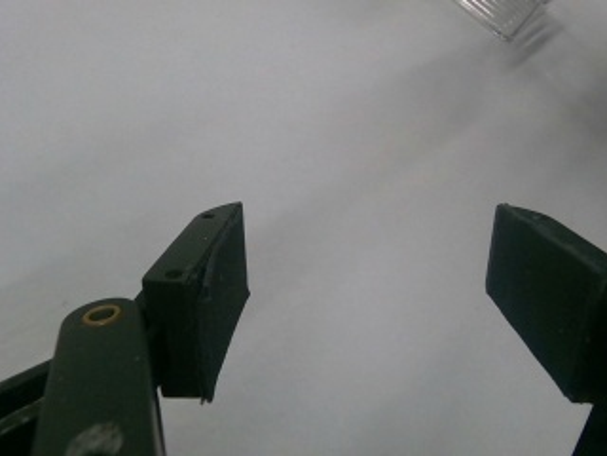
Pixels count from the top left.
Query: Is point column 0, row 29 at less than 30 centimeters from the camera? (Y/N)
Result: Y.
Query: Please tell me the depth of point column 135, row 57 as seen from the camera.
Result: 21.8 centimeters.
Query: Along the optical axis, what's the offset from point column 315, row 189 to point column 279, row 25?
Result: 5.3 centimeters.
Query: In this image, is point column 308, row 57 over 10 centimeters away from the camera? (Y/N)
Result: Y.
Query: What distance is there between point column 279, row 25 and point column 497, row 344?
Result: 22.3 centimeters.
Query: So how far away from us is point column 497, row 344 in this picture?
Result: 19.1 centimeters.
Query: For this image, determine the depth of point column 217, row 200.
Result: 19.1 centimeters.
